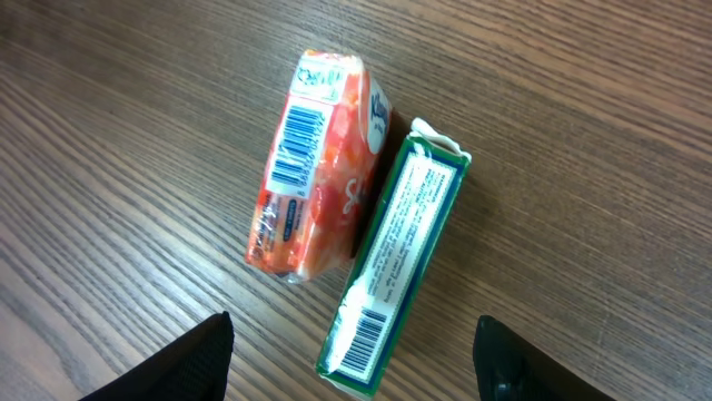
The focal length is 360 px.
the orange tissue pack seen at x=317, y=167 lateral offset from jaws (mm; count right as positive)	-11
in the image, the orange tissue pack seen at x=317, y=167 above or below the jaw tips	above
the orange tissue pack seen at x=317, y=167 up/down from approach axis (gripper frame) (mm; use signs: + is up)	+33
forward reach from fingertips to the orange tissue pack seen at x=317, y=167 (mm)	36
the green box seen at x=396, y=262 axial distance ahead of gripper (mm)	35
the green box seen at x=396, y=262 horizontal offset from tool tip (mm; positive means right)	+15
